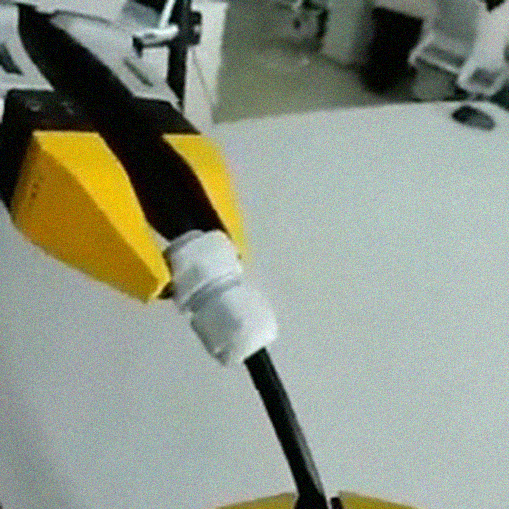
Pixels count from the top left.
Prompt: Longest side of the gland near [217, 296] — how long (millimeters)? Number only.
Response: 33

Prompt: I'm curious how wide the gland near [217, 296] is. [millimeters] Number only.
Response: 17

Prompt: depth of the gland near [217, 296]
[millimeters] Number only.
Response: 110

